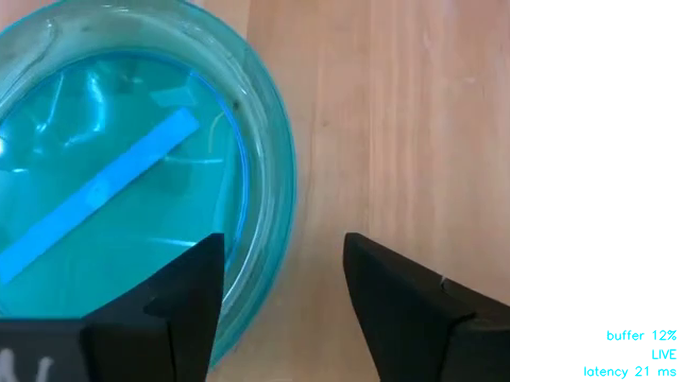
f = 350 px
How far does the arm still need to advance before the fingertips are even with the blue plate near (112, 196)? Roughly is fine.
0.02 metres
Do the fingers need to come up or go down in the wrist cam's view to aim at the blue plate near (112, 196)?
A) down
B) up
B
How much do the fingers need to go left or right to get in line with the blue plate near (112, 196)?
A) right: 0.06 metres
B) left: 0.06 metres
B
